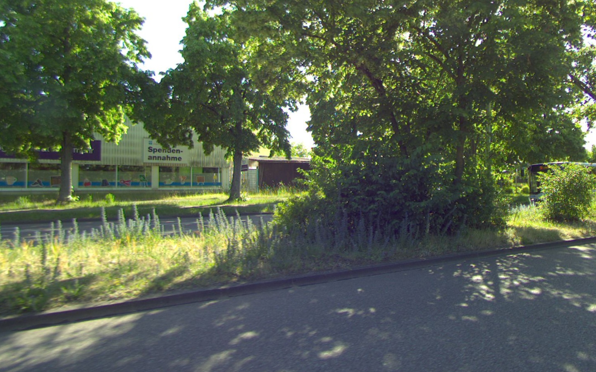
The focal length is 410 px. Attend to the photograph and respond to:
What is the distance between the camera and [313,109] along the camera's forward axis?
31715 millimetres

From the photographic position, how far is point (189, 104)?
22808 mm

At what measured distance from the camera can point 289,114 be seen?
27168 mm

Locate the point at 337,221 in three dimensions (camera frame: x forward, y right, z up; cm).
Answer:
(802, 77, -67)

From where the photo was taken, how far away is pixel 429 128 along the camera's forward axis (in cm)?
965

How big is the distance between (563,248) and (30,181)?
1264 inches

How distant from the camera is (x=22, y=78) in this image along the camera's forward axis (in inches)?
734

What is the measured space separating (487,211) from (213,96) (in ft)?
58.8

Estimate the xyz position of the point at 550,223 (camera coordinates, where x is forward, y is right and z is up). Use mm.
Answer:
(11113, 7036, -1007)

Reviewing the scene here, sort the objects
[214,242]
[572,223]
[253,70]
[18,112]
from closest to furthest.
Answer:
[214,242] < [253,70] < [572,223] < [18,112]

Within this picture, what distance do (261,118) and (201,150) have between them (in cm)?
845

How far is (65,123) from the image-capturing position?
20.1 m

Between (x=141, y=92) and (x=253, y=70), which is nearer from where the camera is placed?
(x=253, y=70)

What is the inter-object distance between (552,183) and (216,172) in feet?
91.2

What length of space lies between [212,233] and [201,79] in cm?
1425

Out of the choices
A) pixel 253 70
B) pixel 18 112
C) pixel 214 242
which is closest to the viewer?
pixel 214 242

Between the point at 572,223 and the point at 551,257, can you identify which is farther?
the point at 572,223

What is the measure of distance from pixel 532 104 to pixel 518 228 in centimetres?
282

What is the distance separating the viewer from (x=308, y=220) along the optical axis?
8404 mm

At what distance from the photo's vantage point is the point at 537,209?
13886mm

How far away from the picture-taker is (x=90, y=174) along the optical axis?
3123 cm

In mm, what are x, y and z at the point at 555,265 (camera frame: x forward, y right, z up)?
(6776, 4348, -1298)

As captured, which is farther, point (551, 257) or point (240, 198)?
point (240, 198)
